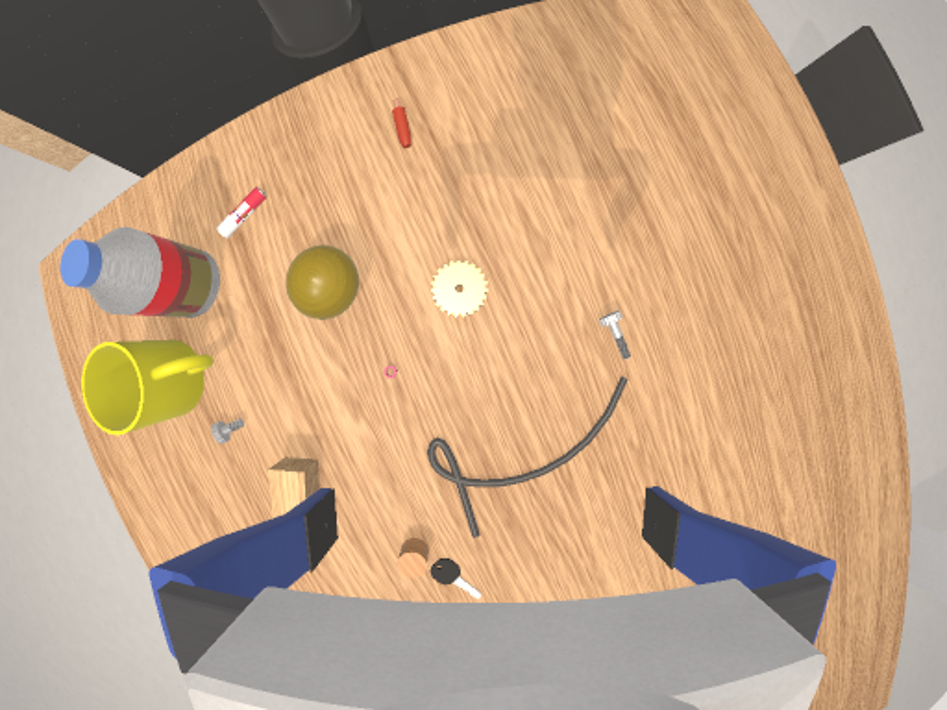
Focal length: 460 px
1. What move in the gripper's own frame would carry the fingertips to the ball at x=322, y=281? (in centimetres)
11.3 centimetres to the left; 10.6 centimetres up; 15.5 centimetres forward
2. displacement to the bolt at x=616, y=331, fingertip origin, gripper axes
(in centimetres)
10.8 centimetres to the right; 7.4 centimetres up; 20.8 centimetres forward
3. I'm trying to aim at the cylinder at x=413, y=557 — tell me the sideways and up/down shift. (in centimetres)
5.7 centimetres to the left; 10.9 centimetres down
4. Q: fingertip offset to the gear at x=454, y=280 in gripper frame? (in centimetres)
2.3 centimetres to the left; 11.4 centimetres up; 20.4 centimetres forward
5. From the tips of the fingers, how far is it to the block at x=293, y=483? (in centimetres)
roughly 23.4 centimetres
